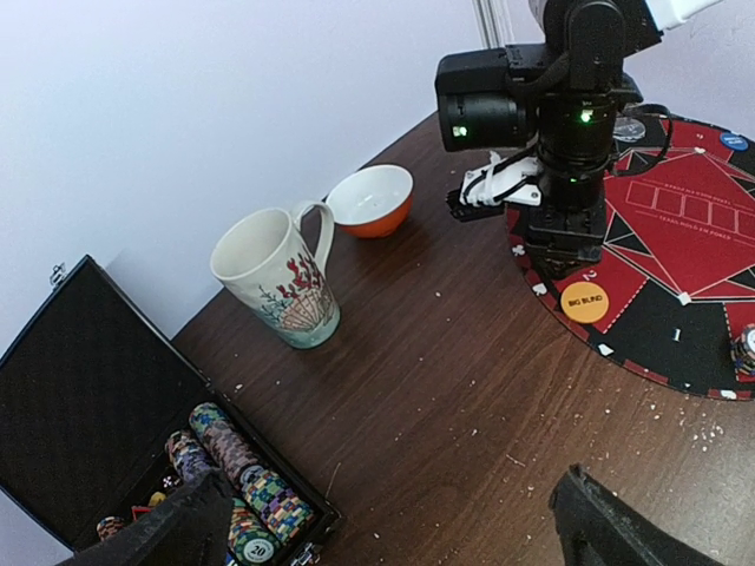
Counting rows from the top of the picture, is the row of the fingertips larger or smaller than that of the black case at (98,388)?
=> Larger
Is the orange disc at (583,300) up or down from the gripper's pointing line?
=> down
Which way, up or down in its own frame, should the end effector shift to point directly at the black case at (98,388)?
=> down
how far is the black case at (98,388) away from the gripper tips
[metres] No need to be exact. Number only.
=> 0.41
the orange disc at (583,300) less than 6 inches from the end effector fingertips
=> No
